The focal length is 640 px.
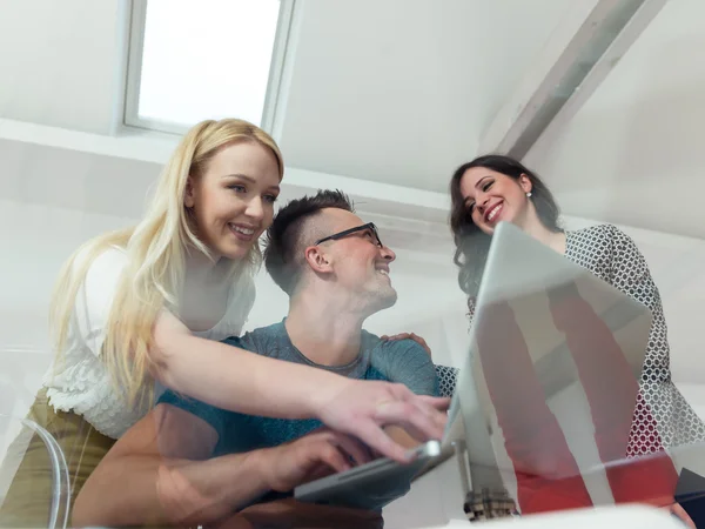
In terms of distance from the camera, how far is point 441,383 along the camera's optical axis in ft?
1.77

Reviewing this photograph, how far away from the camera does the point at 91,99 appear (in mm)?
790

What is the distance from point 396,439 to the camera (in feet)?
1.47

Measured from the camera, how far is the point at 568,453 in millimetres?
532

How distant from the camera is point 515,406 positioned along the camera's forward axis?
19.9 inches

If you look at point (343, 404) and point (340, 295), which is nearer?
point (343, 404)

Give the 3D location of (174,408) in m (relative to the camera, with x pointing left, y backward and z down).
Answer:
(0.14, -0.51, 0.11)

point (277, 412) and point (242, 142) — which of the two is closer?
point (277, 412)

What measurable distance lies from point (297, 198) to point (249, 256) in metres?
0.09

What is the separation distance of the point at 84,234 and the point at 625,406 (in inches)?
21.8

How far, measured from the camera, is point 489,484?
50 centimetres

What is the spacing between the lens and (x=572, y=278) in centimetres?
53

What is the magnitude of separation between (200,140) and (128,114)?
0.68ft

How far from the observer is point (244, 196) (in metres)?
0.60

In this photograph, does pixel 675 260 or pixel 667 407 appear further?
pixel 675 260

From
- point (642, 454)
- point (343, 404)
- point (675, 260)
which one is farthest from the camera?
point (675, 260)

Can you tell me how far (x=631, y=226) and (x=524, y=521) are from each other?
420 millimetres

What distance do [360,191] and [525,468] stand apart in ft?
1.20

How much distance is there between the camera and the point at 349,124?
2.94 ft

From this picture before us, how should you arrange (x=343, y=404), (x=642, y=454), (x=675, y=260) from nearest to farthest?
(x=343, y=404), (x=642, y=454), (x=675, y=260)

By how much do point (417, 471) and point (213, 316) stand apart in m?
0.23

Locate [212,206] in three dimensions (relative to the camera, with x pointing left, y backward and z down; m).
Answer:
(0.13, -0.59, -0.05)

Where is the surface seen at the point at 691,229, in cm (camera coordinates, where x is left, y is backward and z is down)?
(-41, -77, -4)
